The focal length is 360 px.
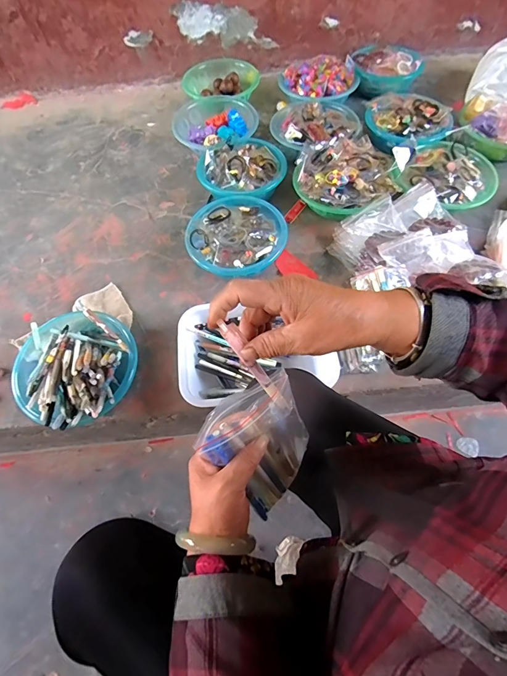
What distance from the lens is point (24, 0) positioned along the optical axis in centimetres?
107.4

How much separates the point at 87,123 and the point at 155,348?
0.911 meters

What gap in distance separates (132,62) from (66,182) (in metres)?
0.544

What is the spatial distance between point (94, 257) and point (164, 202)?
0.241 meters

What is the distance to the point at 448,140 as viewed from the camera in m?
0.928

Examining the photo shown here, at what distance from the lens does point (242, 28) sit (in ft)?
3.873

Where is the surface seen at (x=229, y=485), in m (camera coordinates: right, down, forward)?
(-0.021, 0.131, 0.323)

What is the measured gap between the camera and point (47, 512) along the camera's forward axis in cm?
79.0

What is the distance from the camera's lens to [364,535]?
35.1 centimetres

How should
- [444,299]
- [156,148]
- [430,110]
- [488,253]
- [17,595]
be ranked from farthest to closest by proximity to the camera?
[156,148]
[430,110]
[488,253]
[17,595]
[444,299]

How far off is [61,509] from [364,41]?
166.4cm

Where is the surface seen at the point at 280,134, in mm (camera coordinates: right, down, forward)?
(77, -570, 1016)

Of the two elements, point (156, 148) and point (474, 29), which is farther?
point (474, 29)

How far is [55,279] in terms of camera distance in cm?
87.3

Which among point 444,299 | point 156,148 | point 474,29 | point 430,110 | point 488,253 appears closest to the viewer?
point 444,299

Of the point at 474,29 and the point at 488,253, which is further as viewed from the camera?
the point at 474,29

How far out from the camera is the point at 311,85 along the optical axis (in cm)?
107.8

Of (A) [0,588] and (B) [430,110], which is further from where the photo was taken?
(B) [430,110]

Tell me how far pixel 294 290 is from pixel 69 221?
90.7 cm

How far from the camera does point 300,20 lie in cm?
116.8

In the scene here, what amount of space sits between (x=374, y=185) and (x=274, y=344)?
2.339 ft

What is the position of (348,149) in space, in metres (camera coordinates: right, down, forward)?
(0.234, -0.463, 0.893)

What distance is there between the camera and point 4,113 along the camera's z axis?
4.125 ft
